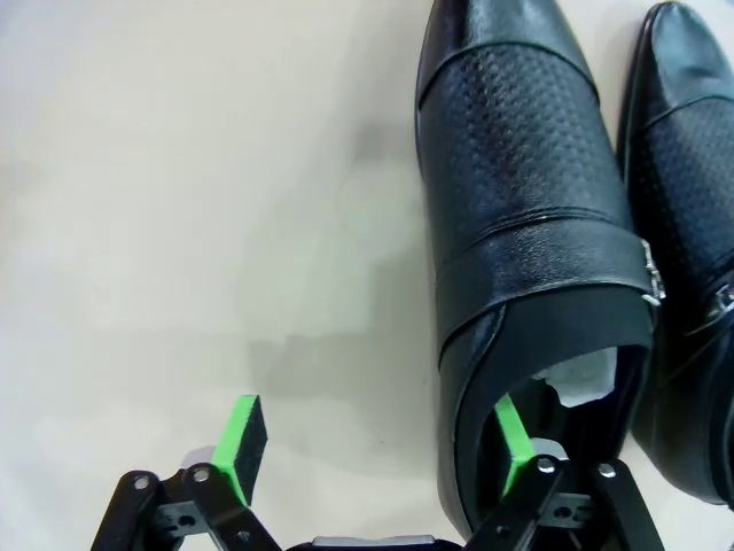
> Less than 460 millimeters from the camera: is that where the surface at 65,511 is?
Yes.
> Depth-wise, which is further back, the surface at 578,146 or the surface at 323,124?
The surface at 323,124.
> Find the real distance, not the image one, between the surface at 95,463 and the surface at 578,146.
312 millimeters.
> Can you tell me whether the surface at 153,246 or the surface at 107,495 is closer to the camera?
The surface at 153,246.
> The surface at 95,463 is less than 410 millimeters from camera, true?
Yes.
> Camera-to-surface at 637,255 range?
110 millimeters.
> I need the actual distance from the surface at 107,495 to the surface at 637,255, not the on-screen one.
322 millimeters.
